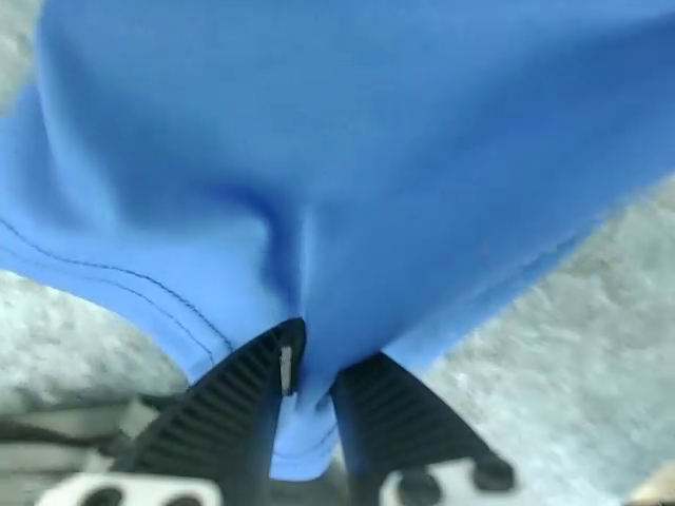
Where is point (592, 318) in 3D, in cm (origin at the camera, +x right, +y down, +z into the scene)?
(9.6, 2.4, 18.0)

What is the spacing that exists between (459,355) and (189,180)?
4.64 inches

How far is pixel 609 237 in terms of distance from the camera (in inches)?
6.48

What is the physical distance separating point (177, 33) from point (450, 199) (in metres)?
0.083

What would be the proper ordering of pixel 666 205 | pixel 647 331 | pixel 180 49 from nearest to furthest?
1. pixel 180 49
2. pixel 666 205
3. pixel 647 331

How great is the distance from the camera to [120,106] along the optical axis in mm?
123

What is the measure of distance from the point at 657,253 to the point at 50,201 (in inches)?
7.72

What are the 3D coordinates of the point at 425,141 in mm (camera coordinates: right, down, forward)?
(25, -31, 131)

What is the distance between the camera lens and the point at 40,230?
133 mm

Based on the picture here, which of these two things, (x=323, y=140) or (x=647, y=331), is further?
(x=647, y=331)

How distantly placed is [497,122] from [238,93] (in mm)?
70

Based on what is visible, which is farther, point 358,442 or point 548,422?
point 548,422

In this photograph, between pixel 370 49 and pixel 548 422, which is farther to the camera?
pixel 548 422

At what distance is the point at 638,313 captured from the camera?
180 millimetres

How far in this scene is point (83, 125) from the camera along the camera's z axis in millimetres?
122

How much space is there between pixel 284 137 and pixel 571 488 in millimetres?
209

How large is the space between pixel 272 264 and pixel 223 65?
55mm

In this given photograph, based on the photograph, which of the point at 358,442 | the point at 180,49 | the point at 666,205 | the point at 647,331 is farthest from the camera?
the point at 647,331

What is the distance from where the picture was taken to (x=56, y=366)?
171 millimetres

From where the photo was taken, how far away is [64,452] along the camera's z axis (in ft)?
0.553

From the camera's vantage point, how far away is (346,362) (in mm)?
123

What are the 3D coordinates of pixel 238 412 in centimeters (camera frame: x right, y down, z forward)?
(-2.0, 3.2, 9.7)

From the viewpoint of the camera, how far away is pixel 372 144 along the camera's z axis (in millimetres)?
131
